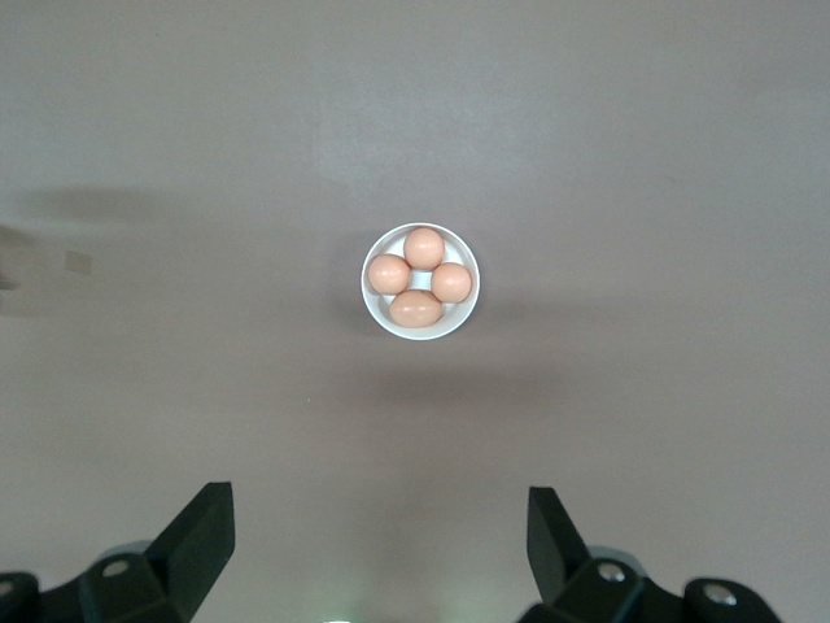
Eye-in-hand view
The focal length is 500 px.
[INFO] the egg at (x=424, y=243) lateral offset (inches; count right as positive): 0.8
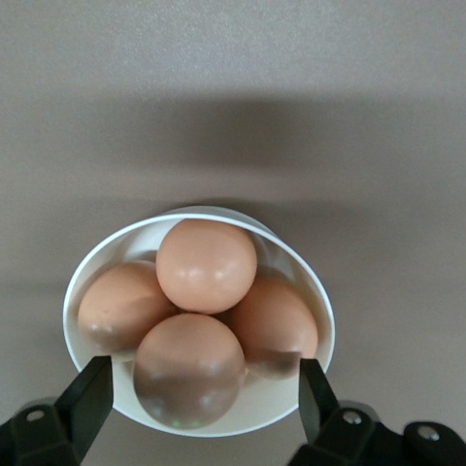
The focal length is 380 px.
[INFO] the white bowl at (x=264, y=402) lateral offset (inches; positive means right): 1.0
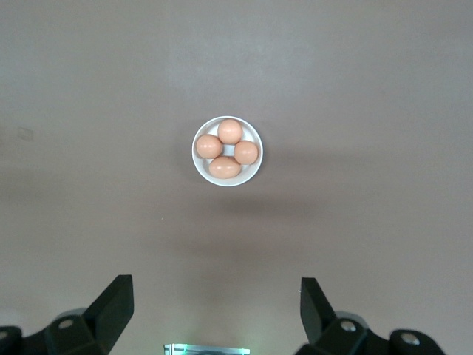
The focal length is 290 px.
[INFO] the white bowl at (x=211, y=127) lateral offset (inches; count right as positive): -1.3
